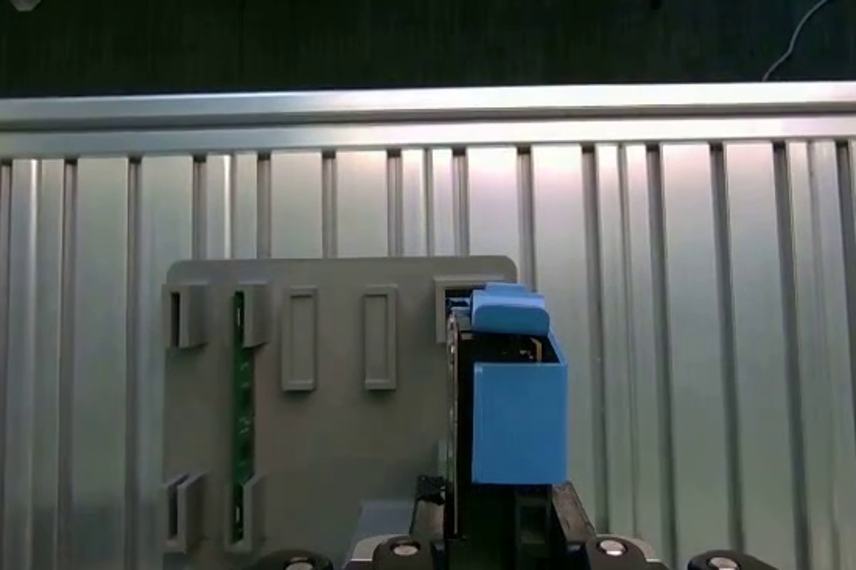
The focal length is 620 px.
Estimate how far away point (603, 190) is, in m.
0.377
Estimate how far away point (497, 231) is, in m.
0.375
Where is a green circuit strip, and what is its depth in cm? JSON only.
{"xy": [242, 354], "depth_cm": 34.3}
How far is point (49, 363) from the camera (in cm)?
36.5
